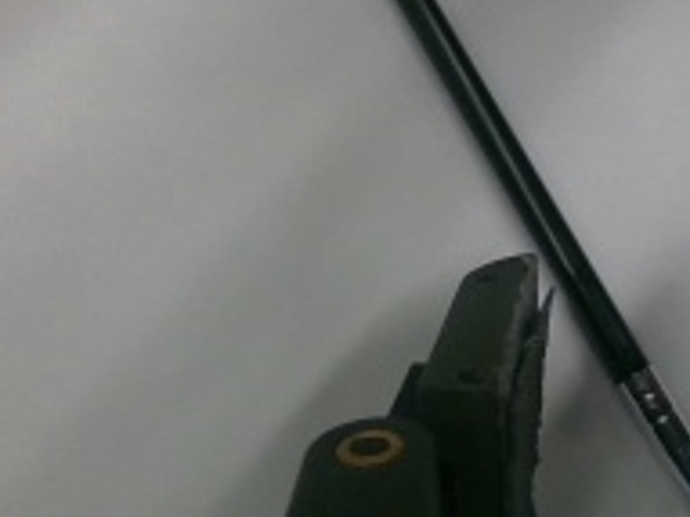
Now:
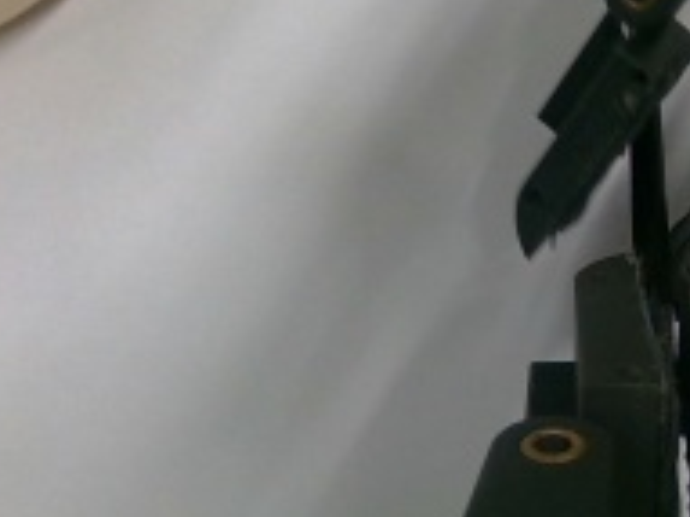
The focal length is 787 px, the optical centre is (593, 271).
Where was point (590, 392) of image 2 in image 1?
on the gripper
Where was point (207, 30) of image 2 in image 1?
out of view
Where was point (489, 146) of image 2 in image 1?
[248, 356]
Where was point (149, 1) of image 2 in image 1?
out of view
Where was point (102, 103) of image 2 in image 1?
out of view
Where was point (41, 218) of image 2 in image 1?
out of view
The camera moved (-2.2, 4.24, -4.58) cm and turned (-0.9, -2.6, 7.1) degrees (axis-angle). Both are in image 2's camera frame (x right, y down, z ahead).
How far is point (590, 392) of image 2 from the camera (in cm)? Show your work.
Same point in image 1: it moves with the camera, so can't triangulate
Estimated depth ≈ 7.5 cm
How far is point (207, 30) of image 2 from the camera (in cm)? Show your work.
Same point in image 1: out of view, so can't triangulate
Estimated depth ≈ 16.5 cm
